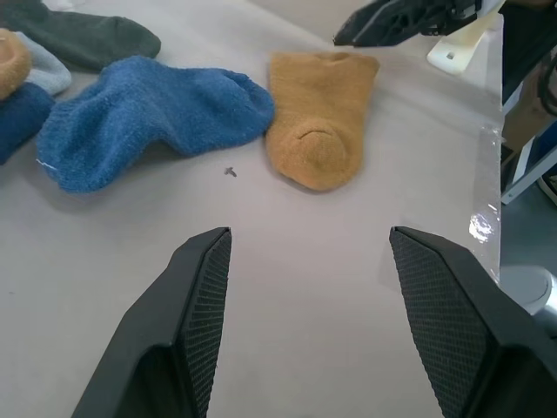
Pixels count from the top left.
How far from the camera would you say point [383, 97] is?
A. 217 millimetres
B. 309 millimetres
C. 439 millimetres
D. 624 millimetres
B
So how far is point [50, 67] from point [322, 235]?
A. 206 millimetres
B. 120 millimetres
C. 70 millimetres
A
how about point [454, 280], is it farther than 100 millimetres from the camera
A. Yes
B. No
B
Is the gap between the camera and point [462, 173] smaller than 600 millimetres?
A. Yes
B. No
A
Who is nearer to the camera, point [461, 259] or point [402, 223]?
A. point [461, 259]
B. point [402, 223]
A
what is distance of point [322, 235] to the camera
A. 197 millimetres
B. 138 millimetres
A
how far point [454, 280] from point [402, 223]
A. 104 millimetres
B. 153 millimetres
B
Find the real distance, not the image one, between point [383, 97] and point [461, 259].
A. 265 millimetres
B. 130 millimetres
A
